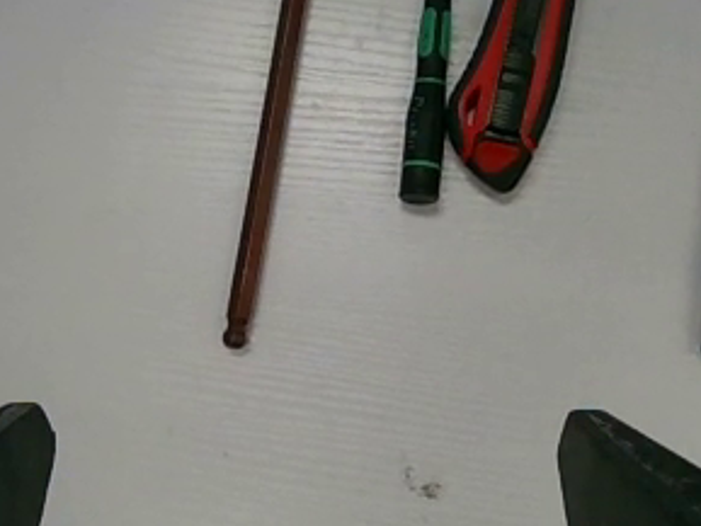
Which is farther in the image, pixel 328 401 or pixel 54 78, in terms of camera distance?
pixel 54 78

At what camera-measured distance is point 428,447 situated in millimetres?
379

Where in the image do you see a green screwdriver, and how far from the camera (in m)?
(425, 98), 0.383 m

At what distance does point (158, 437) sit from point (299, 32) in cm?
17.8

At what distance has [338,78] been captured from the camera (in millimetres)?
400

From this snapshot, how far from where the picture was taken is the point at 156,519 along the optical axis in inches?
15.12

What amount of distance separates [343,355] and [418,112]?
10.2 cm

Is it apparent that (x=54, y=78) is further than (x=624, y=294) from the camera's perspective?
Yes

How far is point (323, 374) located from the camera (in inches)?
15.20

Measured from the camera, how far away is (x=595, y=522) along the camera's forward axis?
12.9 cm

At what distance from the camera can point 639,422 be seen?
374 mm

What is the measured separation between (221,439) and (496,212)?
0.146 metres

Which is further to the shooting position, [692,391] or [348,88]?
[348,88]

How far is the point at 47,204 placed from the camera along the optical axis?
1.326 ft

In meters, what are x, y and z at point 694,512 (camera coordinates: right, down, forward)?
(0.036, 0.026, 0.097)

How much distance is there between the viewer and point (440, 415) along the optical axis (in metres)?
0.380

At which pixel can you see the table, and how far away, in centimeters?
(57, 13), 41.4 centimeters

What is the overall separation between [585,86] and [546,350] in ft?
0.358

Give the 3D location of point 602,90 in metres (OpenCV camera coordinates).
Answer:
(0.103, -0.070, 0.391)

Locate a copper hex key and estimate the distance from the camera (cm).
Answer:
(277, 117), 39.6 cm
